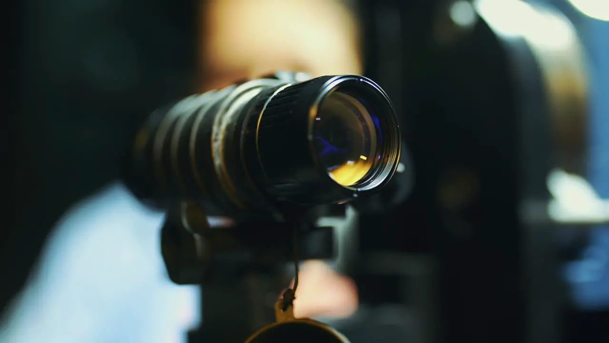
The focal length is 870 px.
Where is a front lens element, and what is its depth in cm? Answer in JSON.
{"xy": [345, 139], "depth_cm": 44.9}
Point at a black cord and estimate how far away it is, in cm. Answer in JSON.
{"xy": [292, 291], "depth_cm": 48.3}
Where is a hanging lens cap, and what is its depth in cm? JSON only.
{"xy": [295, 329], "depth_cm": 47.5}
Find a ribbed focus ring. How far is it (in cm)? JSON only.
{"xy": [288, 138], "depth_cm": 42.4}
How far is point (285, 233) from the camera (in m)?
0.52
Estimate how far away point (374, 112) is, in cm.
44.3
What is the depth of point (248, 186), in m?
0.48
